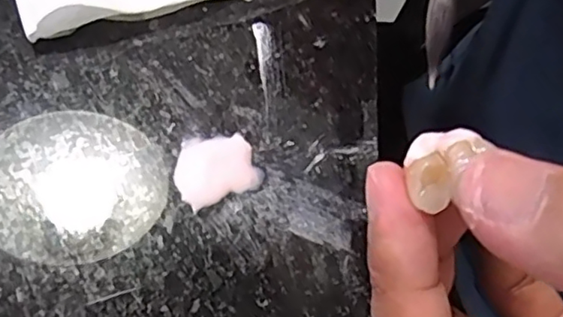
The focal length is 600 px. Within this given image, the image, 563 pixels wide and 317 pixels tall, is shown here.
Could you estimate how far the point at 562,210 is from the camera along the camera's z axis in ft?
0.341

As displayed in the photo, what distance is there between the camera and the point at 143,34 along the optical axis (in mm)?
153

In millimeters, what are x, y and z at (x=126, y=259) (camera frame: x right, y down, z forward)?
(-33, 21, 125)

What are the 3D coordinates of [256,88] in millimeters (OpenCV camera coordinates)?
(-6, -17, 149)

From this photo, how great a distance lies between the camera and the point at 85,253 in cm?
12.4

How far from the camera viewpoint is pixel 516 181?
0.351 feet

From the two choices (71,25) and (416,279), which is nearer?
(416,279)

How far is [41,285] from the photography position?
120mm

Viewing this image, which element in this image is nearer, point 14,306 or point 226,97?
point 14,306

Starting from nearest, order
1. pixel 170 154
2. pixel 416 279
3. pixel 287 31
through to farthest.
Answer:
pixel 416 279 < pixel 170 154 < pixel 287 31

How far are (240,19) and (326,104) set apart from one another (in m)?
0.033

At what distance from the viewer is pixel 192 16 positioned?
6.17 inches

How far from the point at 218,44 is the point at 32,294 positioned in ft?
0.248

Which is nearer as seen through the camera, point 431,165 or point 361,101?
point 431,165

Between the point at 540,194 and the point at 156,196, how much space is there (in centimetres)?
7.6

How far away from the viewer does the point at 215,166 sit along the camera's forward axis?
13.7 centimetres

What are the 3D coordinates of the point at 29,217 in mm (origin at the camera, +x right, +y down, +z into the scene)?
(-55, 13, 126)

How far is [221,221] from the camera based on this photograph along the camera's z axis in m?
0.131

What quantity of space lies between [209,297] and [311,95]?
5.6cm

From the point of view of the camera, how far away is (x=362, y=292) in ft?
0.419

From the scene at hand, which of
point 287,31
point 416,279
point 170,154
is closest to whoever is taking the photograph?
point 416,279

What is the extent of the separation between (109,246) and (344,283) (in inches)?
1.99
